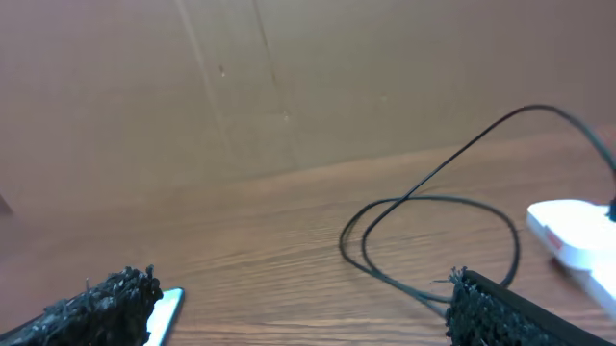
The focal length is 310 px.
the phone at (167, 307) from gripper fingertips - 0.334 m.
